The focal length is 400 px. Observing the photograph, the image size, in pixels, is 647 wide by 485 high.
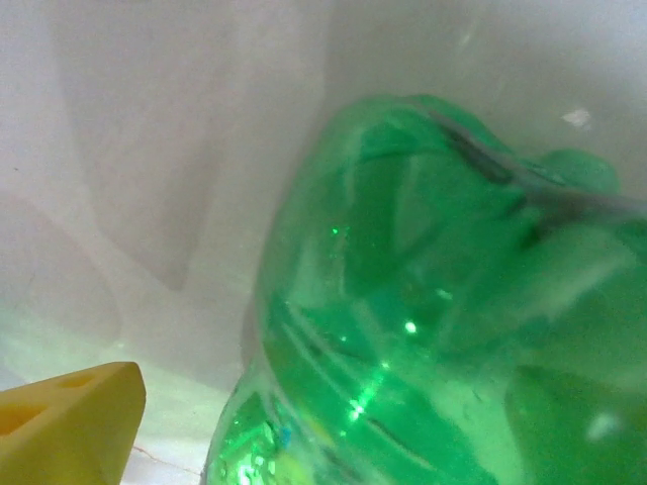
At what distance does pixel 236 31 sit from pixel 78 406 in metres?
0.073

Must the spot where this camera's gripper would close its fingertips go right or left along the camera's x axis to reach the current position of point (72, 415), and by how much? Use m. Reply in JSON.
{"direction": "left", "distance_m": 0.045}

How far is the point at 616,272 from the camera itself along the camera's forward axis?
0.279 feet

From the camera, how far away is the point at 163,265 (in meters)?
0.094

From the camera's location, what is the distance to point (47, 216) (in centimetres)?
9.2

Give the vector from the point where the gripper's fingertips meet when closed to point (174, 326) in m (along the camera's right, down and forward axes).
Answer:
(-0.040, -0.012, 0.009)

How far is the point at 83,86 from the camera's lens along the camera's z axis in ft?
0.256

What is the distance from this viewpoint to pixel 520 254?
0.087 metres

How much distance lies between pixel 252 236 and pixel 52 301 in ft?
0.197

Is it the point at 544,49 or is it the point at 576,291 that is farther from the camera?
the point at 576,291

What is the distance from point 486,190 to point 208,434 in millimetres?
105

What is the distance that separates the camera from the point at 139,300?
10.0cm

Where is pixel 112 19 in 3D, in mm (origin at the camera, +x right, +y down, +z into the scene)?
(-38, -41, 72)

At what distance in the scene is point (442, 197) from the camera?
87mm

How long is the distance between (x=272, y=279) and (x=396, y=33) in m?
0.057

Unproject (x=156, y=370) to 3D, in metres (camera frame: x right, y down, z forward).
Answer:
(-0.046, 0.036, 0.110)

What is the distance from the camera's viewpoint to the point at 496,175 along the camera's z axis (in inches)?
3.37

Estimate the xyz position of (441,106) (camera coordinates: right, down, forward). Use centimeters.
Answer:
(2.3, -2.6, 7.7)

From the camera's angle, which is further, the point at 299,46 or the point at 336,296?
the point at 336,296

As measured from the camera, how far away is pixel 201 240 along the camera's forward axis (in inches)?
3.55

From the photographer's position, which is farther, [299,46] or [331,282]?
[331,282]

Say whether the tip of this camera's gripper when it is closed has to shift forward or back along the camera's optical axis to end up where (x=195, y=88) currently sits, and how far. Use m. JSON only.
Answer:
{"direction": "back", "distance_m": 0.019}

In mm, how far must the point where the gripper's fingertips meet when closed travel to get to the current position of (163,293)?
46

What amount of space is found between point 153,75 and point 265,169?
27mm
